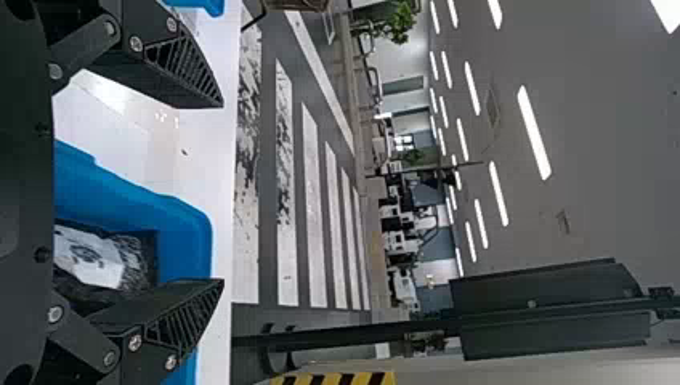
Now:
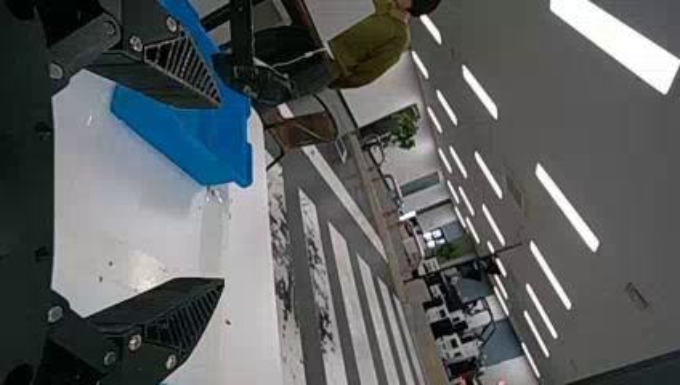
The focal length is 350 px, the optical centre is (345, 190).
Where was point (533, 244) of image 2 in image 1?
[492, 164]
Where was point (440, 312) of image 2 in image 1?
[392, 210]
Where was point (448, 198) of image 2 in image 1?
[427, 105]
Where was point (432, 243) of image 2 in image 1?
[400, 147]
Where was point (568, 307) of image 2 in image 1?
[505, 224]
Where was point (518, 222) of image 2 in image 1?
[486, 141]
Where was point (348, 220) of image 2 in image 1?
[323, 106]
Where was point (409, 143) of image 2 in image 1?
[402, 38]
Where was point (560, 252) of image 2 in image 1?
[514, 176]
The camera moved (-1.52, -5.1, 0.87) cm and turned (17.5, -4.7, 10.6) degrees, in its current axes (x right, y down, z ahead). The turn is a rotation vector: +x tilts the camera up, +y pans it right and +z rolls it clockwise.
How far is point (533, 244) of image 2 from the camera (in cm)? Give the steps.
In image 1: (492, 164)
Lens distortion: small
With the camera's turn undone = (492, 164) rotated by (-17.5, 4.7, -10.6) degrees = (532, 242)
Disparity in y = 242 - 244 = -2 px, too small to triangulate
Depth ≈ 613.3 cm
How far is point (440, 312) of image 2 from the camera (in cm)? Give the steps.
In image 1: (392, 210)
Lens distortion: small
With the camera's turn undone = (392, 210) rotated by (-17.5, 4.7, -10.6) degrees = (439, 310)
Disparity in y = 310 - 312 = -2 px, too small to triangulate
Depth ≈ 887.7 cm
